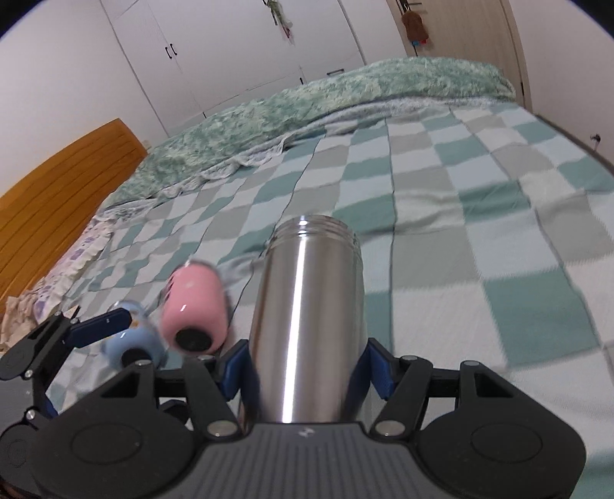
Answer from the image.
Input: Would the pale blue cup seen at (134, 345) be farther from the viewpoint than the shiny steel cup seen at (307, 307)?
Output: Yes
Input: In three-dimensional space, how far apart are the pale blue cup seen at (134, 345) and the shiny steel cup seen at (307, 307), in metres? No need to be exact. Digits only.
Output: 0.30
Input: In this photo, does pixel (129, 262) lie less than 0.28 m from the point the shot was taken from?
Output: No
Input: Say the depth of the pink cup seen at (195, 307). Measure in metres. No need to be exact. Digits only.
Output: 0.30
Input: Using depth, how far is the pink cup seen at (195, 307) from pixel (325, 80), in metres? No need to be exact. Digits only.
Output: 0.90
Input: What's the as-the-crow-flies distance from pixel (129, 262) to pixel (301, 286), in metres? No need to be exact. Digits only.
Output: 0.75
